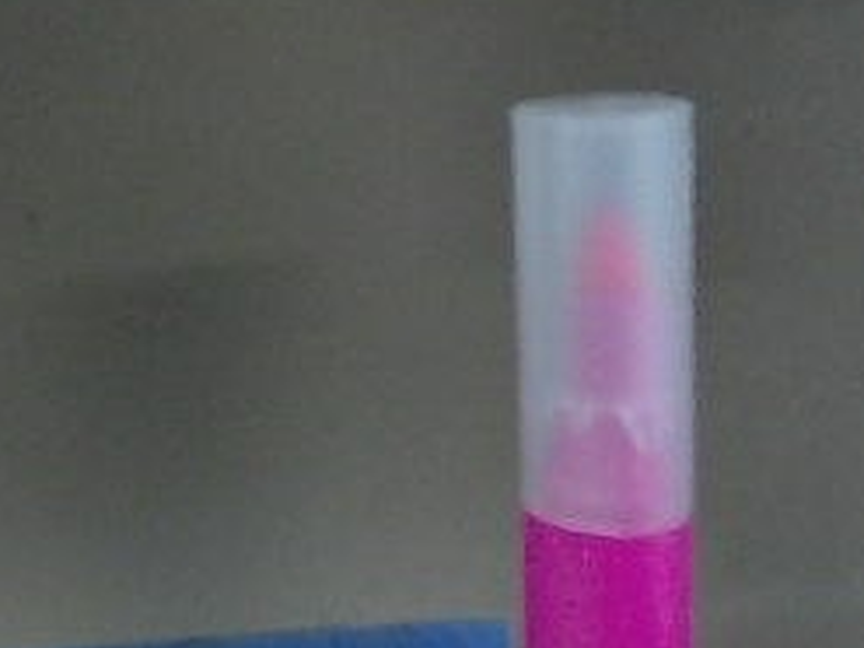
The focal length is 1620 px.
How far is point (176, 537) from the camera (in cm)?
20.2
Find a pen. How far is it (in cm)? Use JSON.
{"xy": [603, 162], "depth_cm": 13.9}
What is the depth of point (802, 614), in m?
0.200
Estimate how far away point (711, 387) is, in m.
0.196
